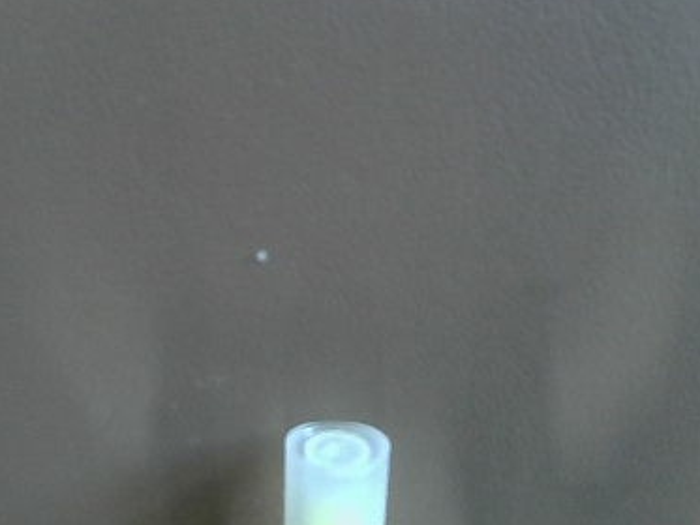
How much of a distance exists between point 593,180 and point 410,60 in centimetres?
3.2

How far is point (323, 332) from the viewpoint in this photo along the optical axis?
5.26 inches

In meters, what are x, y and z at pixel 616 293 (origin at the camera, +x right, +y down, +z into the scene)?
(0.040, 0.005, 0.136)

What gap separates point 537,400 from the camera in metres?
0.141

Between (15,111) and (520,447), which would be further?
(520,447)

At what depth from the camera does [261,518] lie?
143mm

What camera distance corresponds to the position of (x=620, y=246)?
13.4cm

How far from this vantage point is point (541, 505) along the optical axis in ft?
0.482

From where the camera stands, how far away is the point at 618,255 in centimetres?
13.4

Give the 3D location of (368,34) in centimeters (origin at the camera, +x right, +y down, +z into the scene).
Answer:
(0.3, -3.1, 12.0)

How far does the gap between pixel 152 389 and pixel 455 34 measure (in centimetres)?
7.0

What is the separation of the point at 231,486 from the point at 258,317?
0.030m

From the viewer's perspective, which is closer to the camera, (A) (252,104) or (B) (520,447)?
(A) (252,104)

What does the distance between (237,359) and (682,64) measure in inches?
3.03

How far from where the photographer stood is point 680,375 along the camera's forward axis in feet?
0.464

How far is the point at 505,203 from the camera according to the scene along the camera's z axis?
0.130 metres

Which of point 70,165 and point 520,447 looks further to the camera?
point 520,447

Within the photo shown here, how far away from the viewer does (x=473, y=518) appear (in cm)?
14.7

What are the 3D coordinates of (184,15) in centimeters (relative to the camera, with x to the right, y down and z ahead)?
(-2.3, -3.4, 11.7)

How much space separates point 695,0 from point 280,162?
2.39 inches

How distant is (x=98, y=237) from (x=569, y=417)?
0.259 ft
